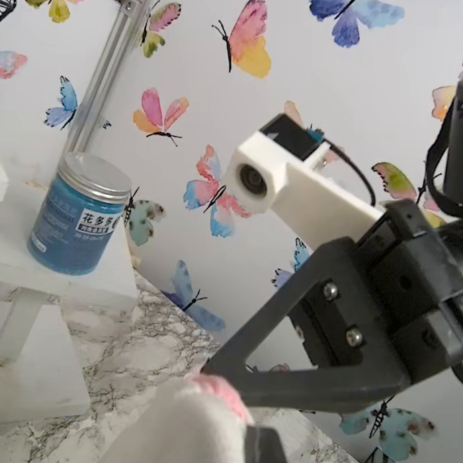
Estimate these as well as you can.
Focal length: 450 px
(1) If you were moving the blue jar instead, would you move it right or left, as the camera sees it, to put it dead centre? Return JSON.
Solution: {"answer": "right"}
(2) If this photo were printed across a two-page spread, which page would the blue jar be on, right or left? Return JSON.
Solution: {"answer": "left"}
